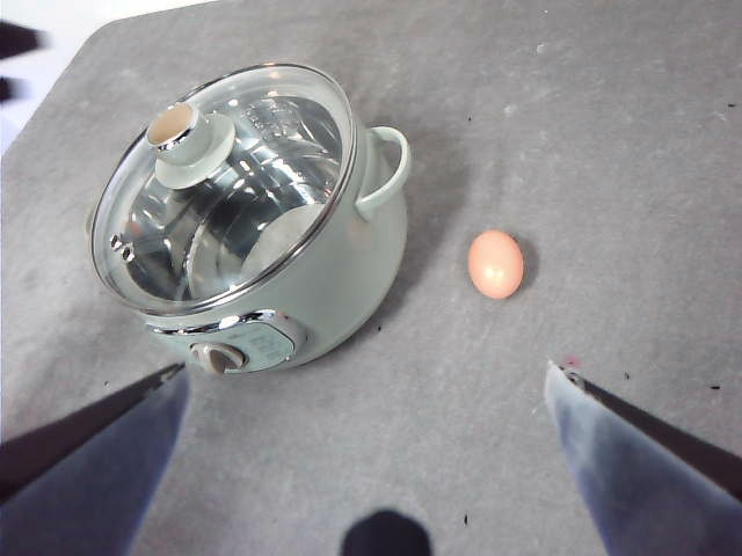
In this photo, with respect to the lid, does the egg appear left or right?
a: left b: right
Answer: b: right
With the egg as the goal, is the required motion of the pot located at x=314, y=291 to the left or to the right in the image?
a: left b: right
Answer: b: right
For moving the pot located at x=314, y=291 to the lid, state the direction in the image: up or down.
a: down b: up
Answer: b: up
